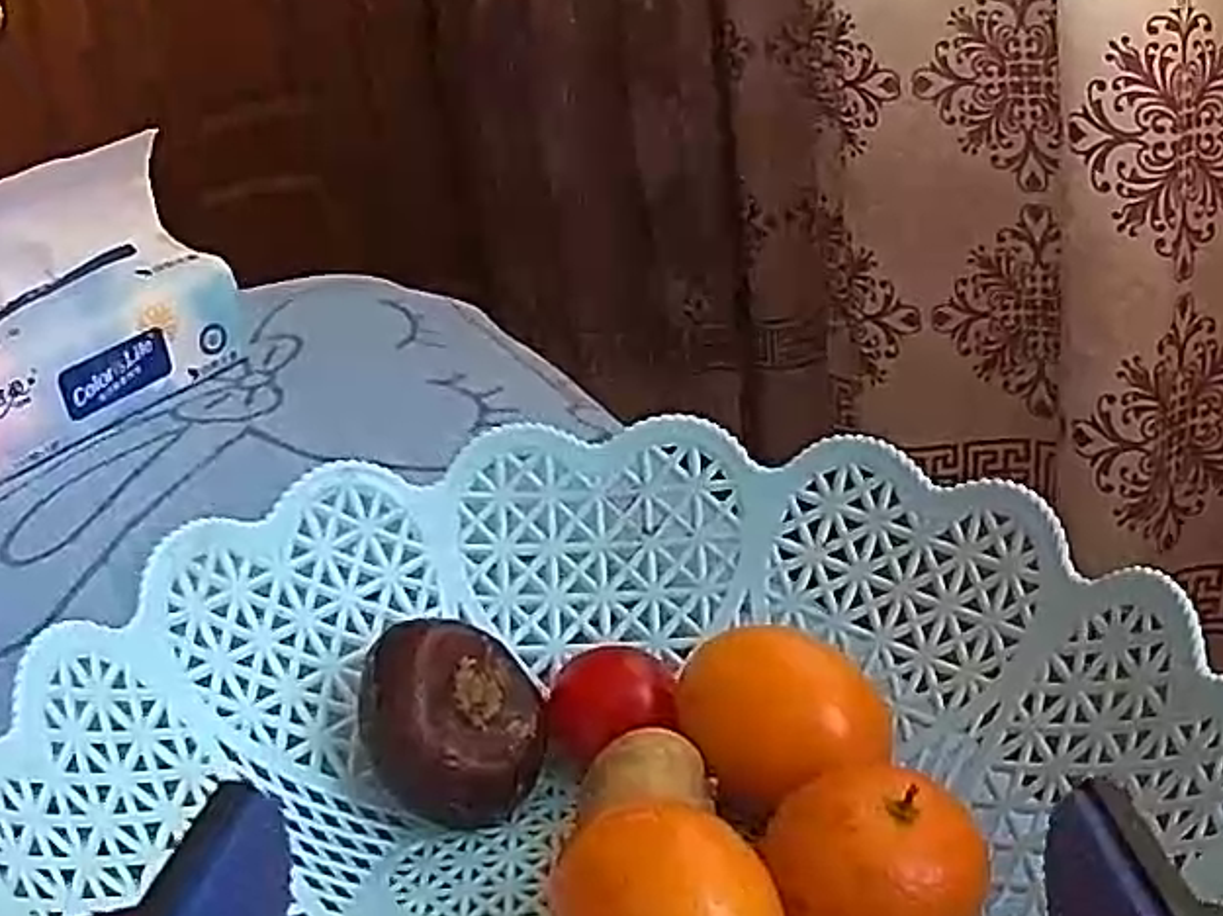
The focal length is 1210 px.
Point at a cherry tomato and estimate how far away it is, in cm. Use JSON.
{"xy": [609, 691], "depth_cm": 24.3}
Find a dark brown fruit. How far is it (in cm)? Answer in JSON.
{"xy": [447, 709], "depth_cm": 22.8}
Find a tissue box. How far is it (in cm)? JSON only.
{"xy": [120, 339], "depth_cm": 43.4}
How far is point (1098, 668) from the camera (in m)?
0.218
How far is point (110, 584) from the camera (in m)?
0.332
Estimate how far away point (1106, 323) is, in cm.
57.6
